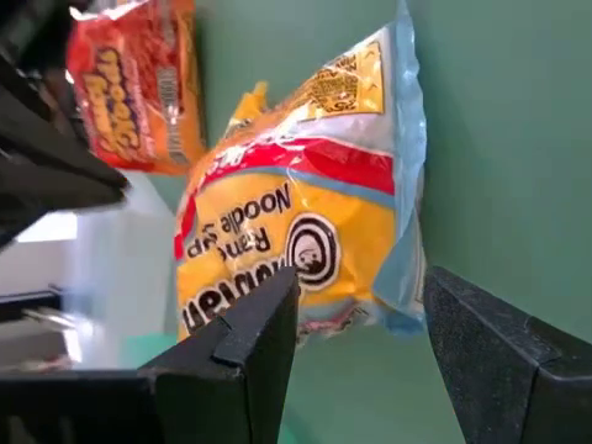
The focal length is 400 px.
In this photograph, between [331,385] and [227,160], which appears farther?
[331,385]

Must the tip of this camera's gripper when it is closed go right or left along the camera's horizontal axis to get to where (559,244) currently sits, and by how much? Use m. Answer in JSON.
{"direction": "right", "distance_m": 0.058}

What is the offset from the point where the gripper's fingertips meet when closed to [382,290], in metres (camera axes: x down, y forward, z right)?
(0.001, 0.006, 0.004)

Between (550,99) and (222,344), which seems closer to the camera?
(222,344)

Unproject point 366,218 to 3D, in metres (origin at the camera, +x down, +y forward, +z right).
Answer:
(-0.001, 0.120, 0.022)

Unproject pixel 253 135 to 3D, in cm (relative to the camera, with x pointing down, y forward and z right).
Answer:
(-3.3, 15.3, -1.6)

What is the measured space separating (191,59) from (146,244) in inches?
7.44

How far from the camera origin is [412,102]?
0.134 metres

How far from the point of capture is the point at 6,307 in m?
0.578

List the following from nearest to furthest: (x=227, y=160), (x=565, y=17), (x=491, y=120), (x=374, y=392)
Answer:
(x=565, y=17) < (x=491, y=120) < (x=227, y=160) < (x=374, y=392)

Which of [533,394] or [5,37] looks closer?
[533,394]

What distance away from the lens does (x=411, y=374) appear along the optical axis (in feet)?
0.537

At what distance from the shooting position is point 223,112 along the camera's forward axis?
301 mm

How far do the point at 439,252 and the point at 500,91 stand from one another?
2.39 inches

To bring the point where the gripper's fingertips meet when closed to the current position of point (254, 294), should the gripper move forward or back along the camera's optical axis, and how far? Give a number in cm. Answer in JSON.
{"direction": "back", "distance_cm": 2.0}

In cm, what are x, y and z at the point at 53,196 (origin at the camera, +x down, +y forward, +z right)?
(-1.0, 15.9, -9.1)

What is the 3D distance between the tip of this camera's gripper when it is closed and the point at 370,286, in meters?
0.008

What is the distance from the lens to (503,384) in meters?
0.064

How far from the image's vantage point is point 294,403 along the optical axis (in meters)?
0.239

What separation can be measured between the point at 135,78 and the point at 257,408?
299 mm

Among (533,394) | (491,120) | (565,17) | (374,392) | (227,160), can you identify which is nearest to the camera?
(533,394)

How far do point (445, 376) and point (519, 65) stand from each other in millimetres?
98

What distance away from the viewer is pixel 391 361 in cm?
17.2

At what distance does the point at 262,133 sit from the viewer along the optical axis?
0.149 m

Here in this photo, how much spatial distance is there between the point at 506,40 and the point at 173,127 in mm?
243

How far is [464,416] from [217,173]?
11.2 centimetres

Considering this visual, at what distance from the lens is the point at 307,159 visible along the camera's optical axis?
12.9 cm
